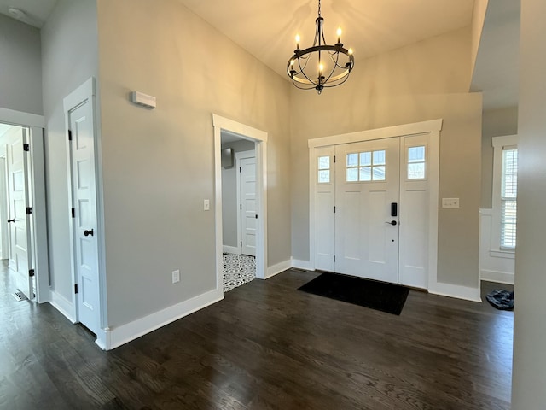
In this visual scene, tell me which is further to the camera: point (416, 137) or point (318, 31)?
point (416, 137)

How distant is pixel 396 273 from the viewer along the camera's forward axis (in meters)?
3.59

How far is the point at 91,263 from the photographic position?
229cm

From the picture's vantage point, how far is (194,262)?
9.34 feet

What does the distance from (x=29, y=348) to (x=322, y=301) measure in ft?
9.59

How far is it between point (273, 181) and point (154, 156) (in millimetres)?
2069

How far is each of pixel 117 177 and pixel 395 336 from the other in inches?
117

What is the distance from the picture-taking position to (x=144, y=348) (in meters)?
2.14

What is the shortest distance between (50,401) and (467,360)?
3.06m

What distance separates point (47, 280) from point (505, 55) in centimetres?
565

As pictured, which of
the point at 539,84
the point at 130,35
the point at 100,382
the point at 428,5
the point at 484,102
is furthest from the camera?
the point at 484,102

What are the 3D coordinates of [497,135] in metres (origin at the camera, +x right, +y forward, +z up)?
(3.37, 3.65, 1.04)

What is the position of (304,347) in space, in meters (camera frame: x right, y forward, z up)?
(0.28, 2.16, -1.26)

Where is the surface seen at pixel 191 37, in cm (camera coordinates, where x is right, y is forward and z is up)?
(-93, 278, 191)

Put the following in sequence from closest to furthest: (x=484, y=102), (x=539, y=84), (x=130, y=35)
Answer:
(x=539, y=84), (x=130, y=35), (x=484, y=102)

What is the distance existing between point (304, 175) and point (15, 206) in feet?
14.6

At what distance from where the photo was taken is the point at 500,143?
11.9 feet

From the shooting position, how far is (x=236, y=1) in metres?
2.61

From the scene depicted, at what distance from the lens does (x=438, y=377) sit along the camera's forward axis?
1790mm

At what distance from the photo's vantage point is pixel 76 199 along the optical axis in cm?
246

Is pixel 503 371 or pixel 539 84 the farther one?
pixel 503 371

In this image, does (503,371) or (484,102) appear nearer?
(503,371)

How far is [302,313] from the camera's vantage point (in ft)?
9.12
